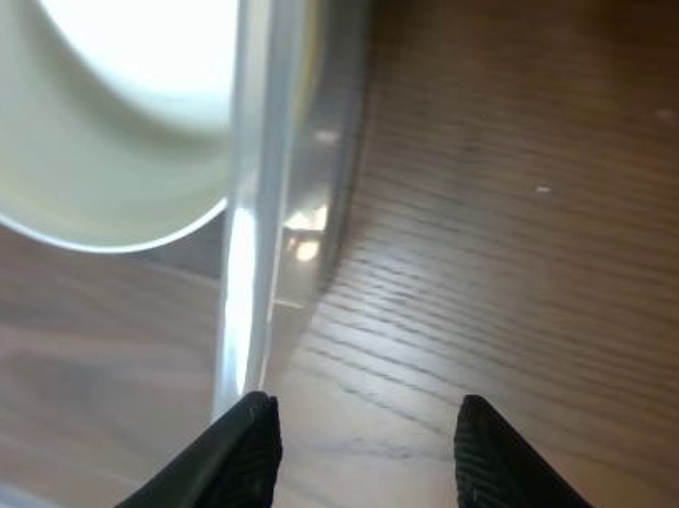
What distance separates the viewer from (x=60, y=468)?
0.961ft

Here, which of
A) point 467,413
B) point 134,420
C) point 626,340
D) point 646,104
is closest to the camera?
point 467,413

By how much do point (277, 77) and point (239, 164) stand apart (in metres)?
0.032

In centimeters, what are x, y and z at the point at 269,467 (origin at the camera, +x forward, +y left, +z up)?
(9.1, 1.2, -3.6)

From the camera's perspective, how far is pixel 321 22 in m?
0.161

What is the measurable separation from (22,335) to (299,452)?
14.1 centimetres

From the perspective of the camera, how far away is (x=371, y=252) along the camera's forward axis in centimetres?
18.9

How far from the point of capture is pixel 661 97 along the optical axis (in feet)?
0.475

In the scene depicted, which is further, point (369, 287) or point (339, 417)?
point (339, 417)

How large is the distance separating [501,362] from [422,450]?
5.4cm

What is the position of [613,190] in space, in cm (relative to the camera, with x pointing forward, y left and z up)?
(15.8, -8.2, 1.9)

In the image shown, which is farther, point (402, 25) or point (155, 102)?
point (155, 102)

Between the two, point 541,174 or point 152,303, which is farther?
point 152,303

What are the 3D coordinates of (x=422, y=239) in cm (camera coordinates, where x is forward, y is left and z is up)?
(18.1, -2.8, 0.5)

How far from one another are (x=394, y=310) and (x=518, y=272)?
1.80 inches

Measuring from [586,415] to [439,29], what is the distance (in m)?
0.142

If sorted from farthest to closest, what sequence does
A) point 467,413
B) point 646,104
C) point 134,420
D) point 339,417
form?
point 134,420, point 339,417, point 646,104, point 467,413

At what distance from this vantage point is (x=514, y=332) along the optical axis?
0.187m

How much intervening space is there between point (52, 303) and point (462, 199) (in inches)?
7.25

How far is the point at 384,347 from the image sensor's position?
20.4 centimetres

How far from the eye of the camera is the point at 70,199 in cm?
16.8

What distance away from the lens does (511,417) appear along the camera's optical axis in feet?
0.658

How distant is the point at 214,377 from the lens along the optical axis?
0.762 feet
